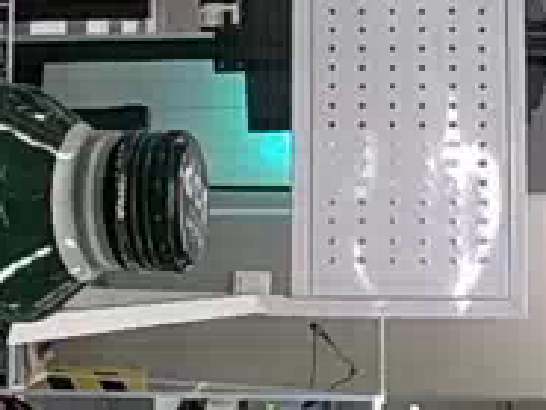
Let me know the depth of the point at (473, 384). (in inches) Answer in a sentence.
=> The point at (473, 384) sits 81.0 in from the camera.
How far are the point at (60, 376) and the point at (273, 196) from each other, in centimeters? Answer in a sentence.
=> Between the point at (60, 376) and the point at (273, 196), the distance is 91.2 cm.
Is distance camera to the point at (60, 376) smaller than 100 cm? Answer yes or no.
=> No.
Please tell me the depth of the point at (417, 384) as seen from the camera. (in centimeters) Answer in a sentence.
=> The distance between the lens and the point at (417, 384) is 206.1 cm.
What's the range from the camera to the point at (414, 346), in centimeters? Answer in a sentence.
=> Relative to the camera, the point at (414, 346) sits at a depth of 206.4 cm.
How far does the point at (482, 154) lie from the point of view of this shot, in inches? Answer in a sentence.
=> The depth of the point at (482, 154) is 21.0 in.
